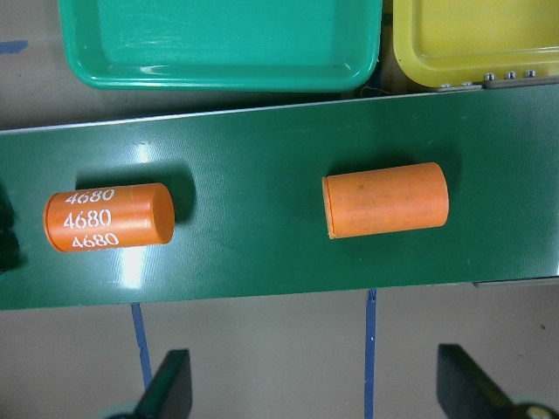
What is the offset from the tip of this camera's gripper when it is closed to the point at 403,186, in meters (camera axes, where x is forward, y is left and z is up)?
(0.108, -0.068, 0.074)

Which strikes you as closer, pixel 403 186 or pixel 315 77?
pixel 403 186

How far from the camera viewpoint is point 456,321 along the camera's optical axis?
413 millimetres

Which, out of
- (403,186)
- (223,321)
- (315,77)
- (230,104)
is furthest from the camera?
(223,321)

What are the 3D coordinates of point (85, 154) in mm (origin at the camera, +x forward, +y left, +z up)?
(308, 152, 40)

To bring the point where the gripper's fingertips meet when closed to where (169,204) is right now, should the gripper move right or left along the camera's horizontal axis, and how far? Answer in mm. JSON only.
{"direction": "left", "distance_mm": 98}

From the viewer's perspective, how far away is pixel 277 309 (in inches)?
16.37

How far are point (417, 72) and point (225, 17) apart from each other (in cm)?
16.3

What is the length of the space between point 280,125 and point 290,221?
74 millimetres

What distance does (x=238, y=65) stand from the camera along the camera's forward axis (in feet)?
1.129

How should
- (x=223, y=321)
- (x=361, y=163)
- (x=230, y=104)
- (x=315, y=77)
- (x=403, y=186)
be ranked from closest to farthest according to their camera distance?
1. (x=403, y=186)
2. (x=361, y=163)
3. (x=315, y=77)
4. (x=230, y=104)
5. (x=223, y=321)

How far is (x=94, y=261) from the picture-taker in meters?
0.332

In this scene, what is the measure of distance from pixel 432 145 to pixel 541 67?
11.5 cm

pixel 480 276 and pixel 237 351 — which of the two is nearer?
pixel 480 276

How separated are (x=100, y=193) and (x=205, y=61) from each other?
0.473 ft

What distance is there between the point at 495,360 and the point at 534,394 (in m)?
0.065

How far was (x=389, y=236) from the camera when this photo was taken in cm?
31.6

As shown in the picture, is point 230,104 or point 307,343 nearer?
point 230,104

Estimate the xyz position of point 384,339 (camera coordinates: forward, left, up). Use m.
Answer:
(0.422, -0.104, -0.138)

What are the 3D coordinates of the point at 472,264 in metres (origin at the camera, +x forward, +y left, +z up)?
(0.318, -0.149, -0.045)

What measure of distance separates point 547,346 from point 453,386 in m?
0.372

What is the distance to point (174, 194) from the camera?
314 millimetres

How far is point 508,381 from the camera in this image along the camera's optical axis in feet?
1.421

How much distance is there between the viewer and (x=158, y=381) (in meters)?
0.121

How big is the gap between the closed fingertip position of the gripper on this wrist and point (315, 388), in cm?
31.7

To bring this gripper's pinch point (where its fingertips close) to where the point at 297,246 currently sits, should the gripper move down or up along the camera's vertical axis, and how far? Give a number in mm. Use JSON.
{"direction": "up", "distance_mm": 28}

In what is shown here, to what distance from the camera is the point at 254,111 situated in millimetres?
294
